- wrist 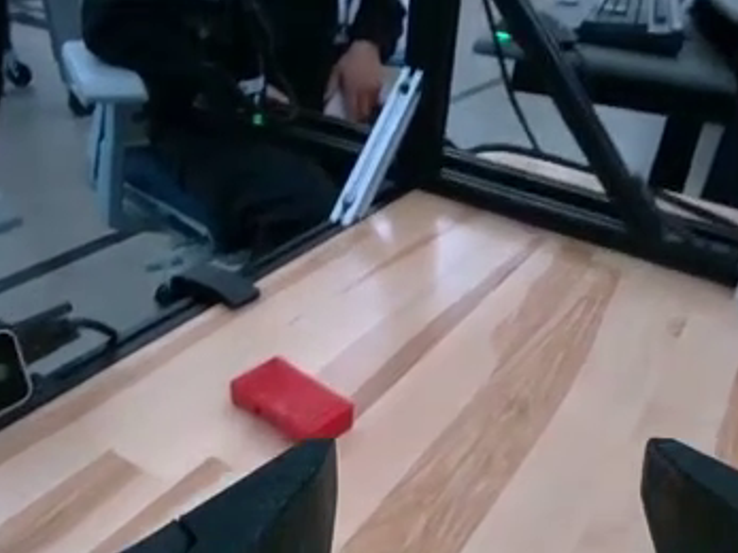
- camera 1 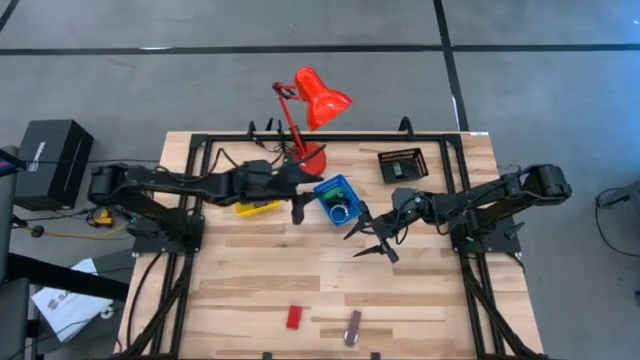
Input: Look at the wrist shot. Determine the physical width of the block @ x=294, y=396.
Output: roughly 3.6 centimeters
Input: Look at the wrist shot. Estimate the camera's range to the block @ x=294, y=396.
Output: 37.1 centimeters from the camera.
